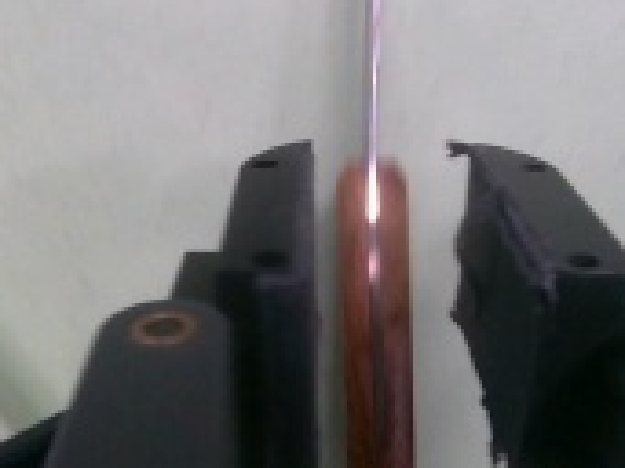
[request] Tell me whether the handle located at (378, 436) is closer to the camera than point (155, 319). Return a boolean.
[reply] False
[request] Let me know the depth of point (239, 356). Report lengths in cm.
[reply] Approximately 8.0 cm.
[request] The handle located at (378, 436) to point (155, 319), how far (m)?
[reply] Approximately 0.049 m.
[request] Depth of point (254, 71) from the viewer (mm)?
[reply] Approximately 128 mm.
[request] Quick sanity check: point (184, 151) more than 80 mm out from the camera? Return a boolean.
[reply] True
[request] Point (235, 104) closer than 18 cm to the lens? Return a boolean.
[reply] True
